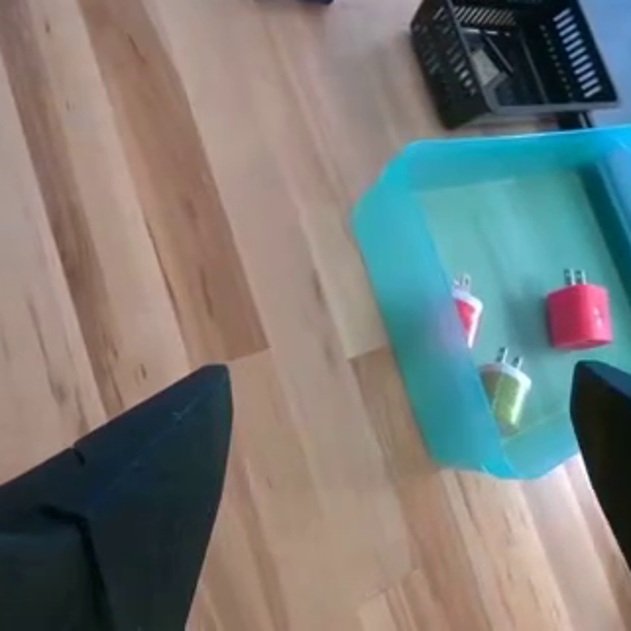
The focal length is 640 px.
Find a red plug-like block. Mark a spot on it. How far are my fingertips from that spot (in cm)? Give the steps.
Where the fingertips would meet: pixel (417, 385), depth ≈ 10.9 cm
Red plug-like block: pixel (580, 319), depth ≈ 42.8 cm
Ahead = object depth - fingertip depth = 42.8 - 10.9 = 31.9 cm
Right of the fingertips ≈ 14.1 cm
Down from the fingertips ≈ 1.0 cm
Straight-line distance = sqrt(ahead^2 + right^2 + down^2) = sqrt(31.9^2 + 14.1^2 + 1.0^2) = 34.9 cm
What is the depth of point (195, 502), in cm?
8.7
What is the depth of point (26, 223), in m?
0.288
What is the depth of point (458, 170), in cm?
41.0
